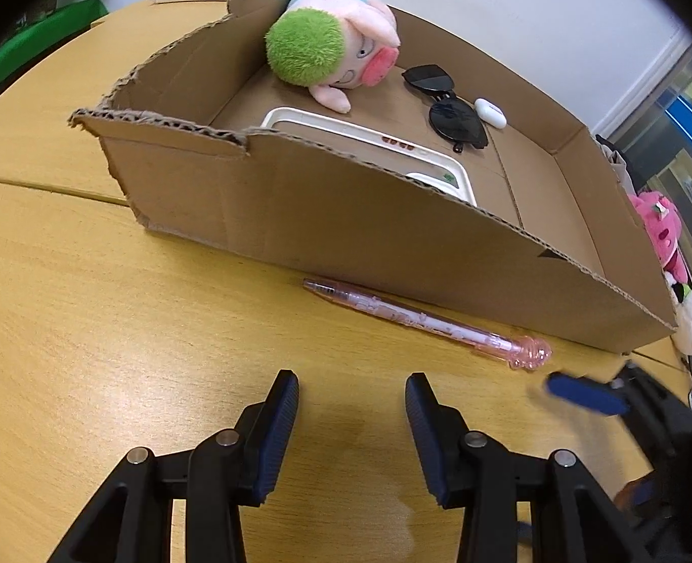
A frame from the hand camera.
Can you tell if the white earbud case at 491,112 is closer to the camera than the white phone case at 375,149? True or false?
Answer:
false
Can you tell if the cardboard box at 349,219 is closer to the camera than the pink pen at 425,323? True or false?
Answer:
true
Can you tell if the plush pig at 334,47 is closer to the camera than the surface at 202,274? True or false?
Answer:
false
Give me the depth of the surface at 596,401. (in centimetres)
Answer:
13.0 cm
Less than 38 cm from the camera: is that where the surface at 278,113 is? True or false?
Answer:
true
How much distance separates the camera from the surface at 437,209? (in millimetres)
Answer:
90 mm
